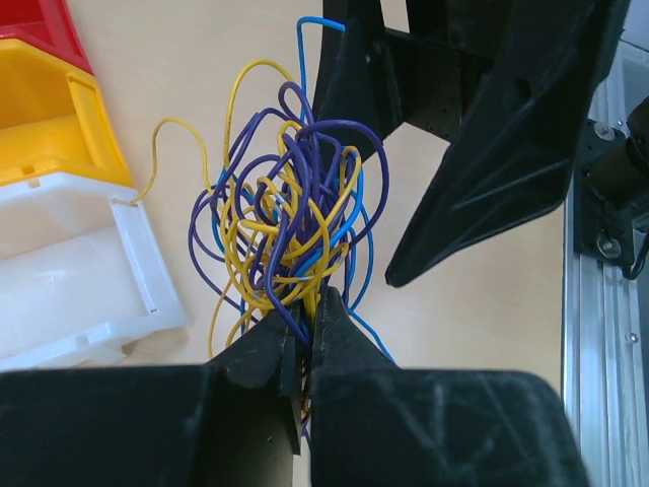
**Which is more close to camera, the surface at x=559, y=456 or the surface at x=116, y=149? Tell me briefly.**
The surface at x=559, y=456, by the look of it.

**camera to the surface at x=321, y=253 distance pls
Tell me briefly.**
Close to 0.120 m.

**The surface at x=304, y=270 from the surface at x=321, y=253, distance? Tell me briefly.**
Best guess: 0.007 m.

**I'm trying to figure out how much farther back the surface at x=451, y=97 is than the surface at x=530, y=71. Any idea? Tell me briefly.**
The gap is 0.068 m.

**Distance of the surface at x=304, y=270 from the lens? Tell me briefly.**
Its depth is about 0.118 m.

